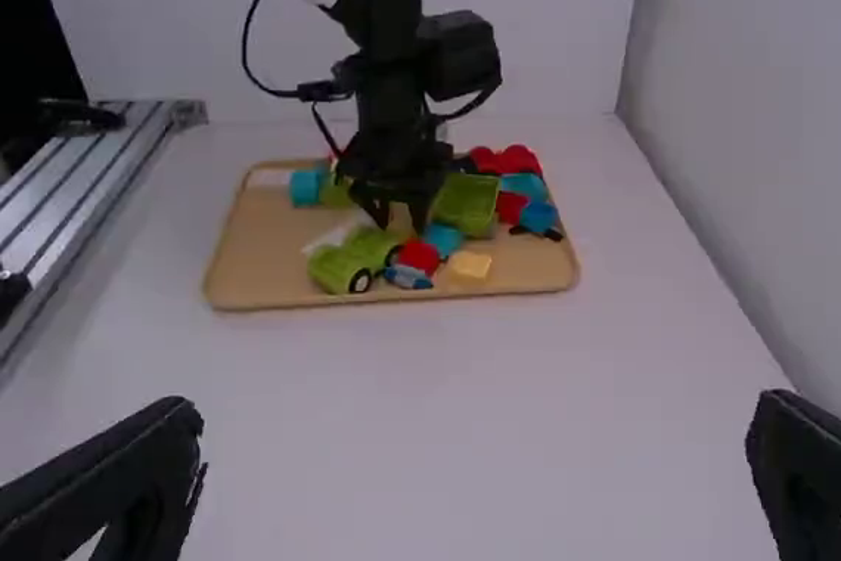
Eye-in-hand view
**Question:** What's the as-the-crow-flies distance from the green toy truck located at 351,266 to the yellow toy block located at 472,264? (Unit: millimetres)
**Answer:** 119 mm

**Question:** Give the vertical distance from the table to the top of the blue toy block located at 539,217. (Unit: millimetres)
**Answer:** 30 mm

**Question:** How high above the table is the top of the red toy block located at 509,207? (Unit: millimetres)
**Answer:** 32 mm

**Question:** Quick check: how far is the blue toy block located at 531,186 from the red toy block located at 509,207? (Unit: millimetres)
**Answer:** 56 mm

